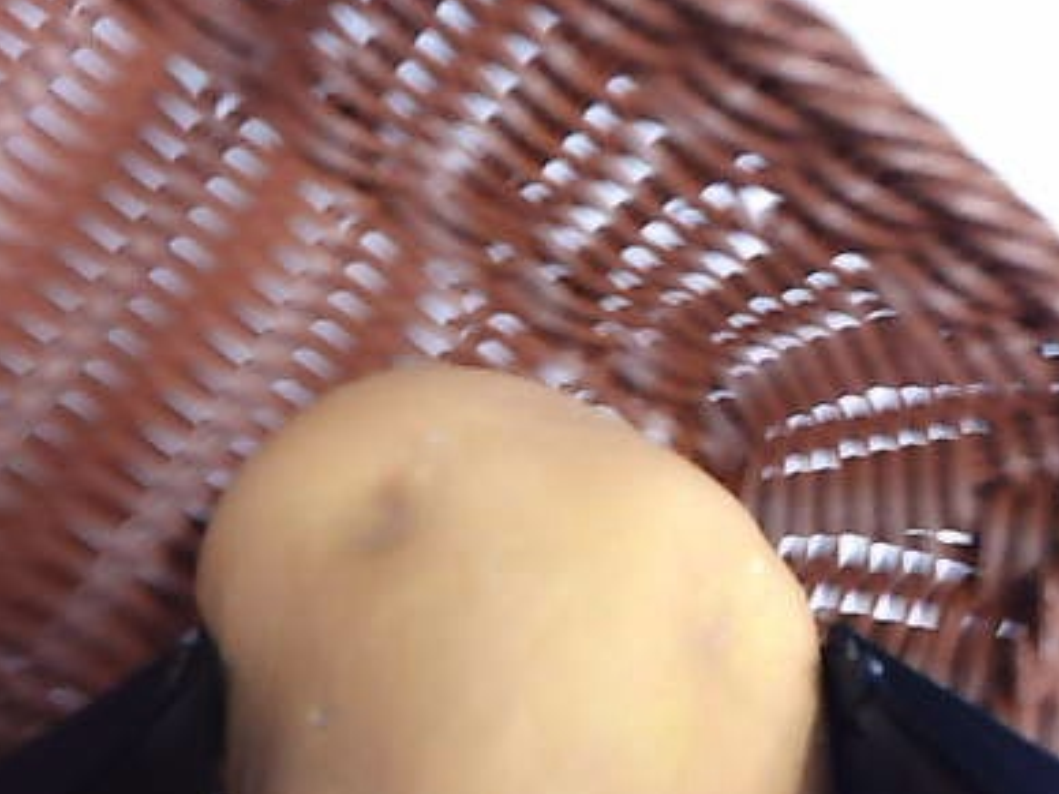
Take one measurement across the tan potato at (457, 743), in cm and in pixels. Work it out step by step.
Physical size ≈ 6.2 cm
Edges: (228, 777), (819, 690)
Size in the image = √((819 - 228)² + (777 - 690)²) = 597 px
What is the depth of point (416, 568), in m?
0.119
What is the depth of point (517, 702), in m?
0.110
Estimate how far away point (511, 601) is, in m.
0.115
